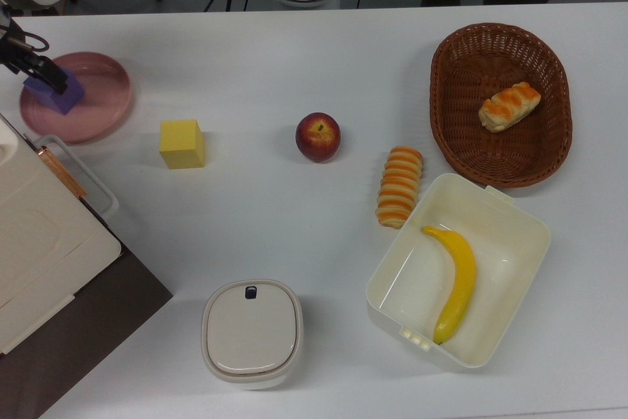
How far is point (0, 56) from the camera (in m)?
0.788
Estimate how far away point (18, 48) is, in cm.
79.9
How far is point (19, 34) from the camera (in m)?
0.795
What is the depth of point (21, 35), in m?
0.803
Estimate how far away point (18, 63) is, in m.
0.835
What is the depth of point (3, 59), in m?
0.794
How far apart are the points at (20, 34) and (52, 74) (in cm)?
7.1
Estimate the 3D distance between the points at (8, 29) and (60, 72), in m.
0.100
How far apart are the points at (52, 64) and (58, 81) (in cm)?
3.6
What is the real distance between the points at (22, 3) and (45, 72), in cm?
18.4
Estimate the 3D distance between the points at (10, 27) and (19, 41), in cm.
2.8
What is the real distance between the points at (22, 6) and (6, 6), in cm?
10.7
